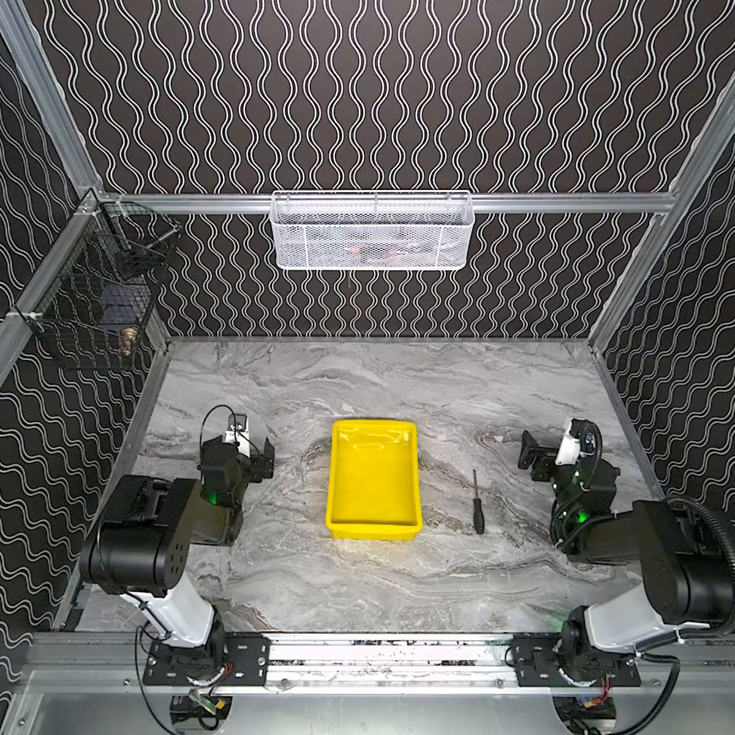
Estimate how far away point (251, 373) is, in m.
1.158
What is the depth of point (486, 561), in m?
0.870
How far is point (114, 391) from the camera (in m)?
1.046
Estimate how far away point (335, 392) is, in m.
1.121
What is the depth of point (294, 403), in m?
1.099
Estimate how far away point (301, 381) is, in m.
1.140
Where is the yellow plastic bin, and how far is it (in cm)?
(372, 493), 94.5 cm
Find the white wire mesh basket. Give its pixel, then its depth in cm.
(438, 237), 88.1 cm
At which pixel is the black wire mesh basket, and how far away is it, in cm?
(94, 293), 96.1 cm
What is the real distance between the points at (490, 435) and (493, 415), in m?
0.059
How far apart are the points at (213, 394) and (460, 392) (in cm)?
60.8
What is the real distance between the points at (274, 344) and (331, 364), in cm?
16.7
